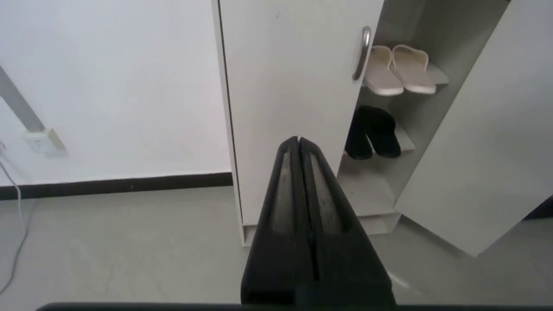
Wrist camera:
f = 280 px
the point at (61, 70) depth (cm) = 71.7
the point at (129, 60) depth (cm) = 71.6
sensor-to-point at (283, 133) distance (cm) = 56.8
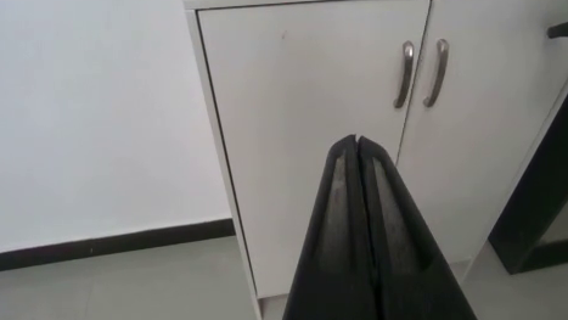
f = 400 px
the point at (200, 187) depth (cm) = 96.4
the point at (260, 235) depth (cm) = 64.4
sensor-to-point at (554, 71) distance (cm) = 51.0
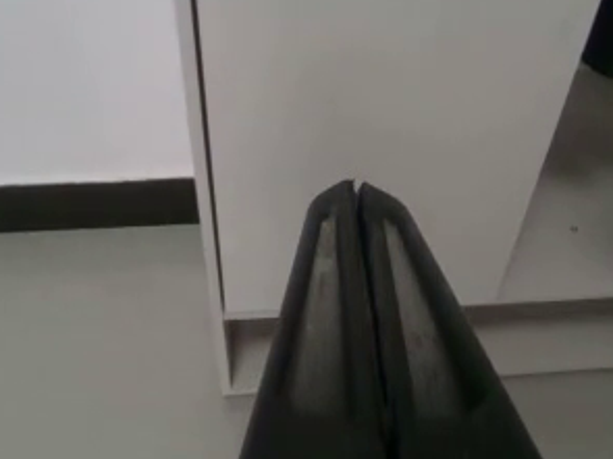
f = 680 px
the point at (200, 154) depth (cm) = 44.3
the point at (23, 268) depth (cm) = 80.0
sensor-to-point at (19, 28) distance (cm) = 67.1
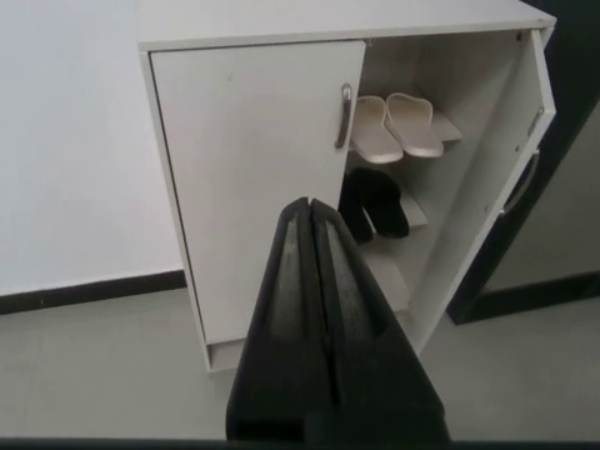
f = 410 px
the point at (125, 38) depth (cm) = 65.1
the point at (121, 170) depth (cm) = 81.5
sensor-to-point at (481, 221) distance (cm) = 70.9
